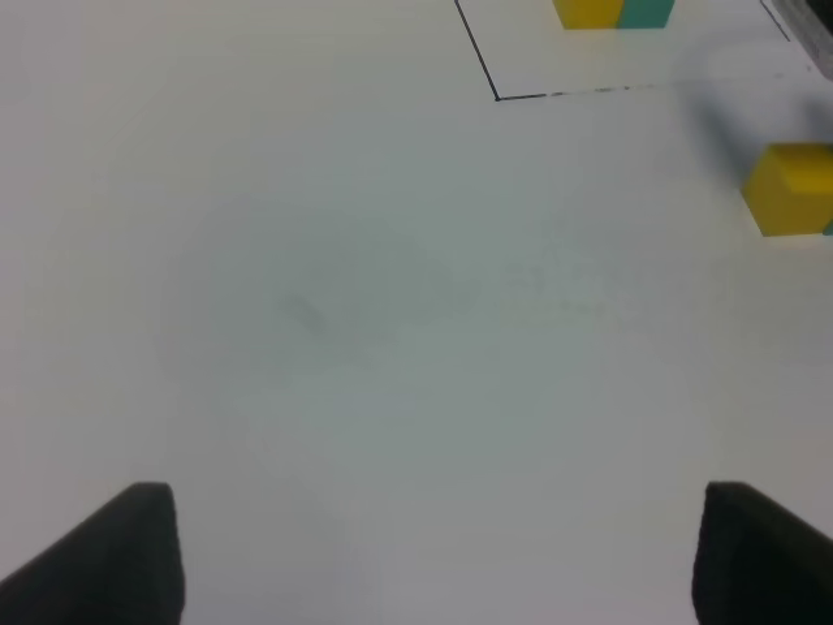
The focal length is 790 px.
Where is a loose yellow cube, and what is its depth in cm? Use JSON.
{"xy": [792, 189], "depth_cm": 43.6}
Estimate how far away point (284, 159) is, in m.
0.46
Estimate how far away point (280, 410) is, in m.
0.37
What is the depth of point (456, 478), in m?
0.36
